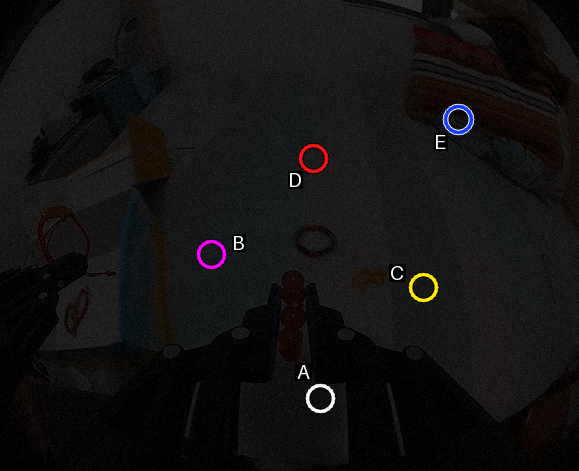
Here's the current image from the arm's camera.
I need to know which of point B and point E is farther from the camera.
point E
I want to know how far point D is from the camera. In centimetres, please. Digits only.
49.5
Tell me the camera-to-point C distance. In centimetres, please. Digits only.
30.2
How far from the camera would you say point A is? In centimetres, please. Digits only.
22.2
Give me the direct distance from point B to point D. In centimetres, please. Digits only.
31.4
